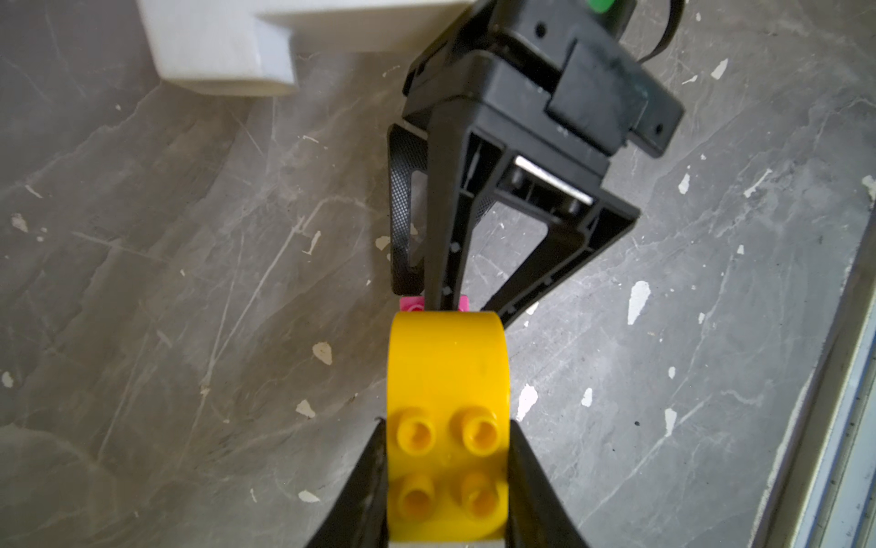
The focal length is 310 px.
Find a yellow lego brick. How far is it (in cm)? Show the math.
Pixel: (448, 377)
Endpoints: (387, 426), (509, 426)
Apparent size = 509 - 387 = 122 px
Real size ≈ 3.1 cm
Distance from the camera = focal length × real size / apparent size = 310 × 3.1 / 122 = 7.9 cm
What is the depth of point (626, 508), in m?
0.182
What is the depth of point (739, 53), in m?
0.207
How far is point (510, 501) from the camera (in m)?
0.081
